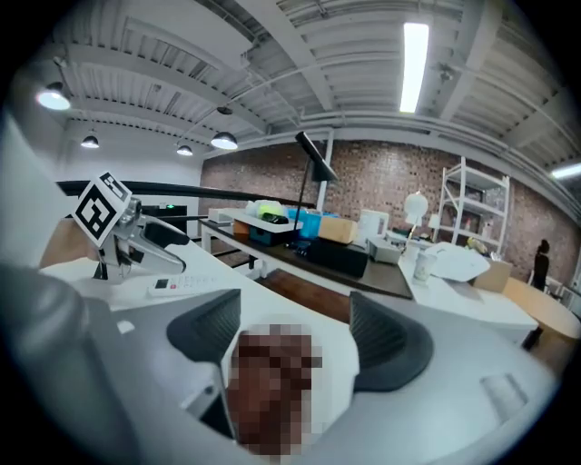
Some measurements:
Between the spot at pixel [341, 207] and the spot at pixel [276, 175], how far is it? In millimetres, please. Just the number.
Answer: 1765
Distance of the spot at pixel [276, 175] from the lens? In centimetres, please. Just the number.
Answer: 323.8
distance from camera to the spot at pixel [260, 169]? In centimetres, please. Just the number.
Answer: 349.5
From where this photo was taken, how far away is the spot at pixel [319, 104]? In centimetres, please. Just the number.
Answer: 210.9
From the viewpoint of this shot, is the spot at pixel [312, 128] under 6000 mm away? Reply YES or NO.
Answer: YES
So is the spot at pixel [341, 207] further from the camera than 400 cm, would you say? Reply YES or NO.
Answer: NO
